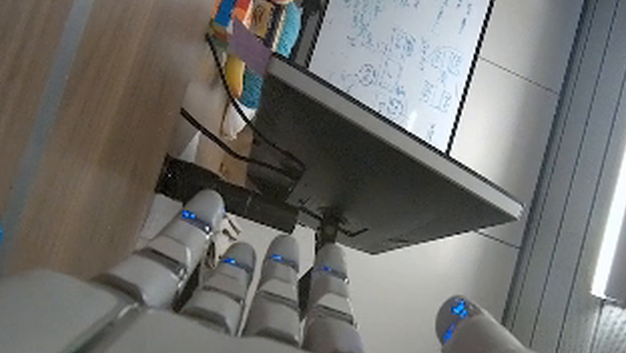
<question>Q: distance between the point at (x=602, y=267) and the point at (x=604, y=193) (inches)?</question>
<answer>17.0 in</answer>
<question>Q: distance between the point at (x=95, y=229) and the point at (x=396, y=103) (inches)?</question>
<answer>75.1 in</answer>
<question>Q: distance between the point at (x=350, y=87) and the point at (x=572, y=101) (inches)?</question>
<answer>50.6 in</answer>
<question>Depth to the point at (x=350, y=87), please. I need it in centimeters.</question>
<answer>212.9 cm</answer>
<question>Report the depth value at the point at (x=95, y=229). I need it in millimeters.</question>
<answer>371 mm</answer>
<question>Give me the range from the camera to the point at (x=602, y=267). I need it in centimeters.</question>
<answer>162.1 cm</answer>
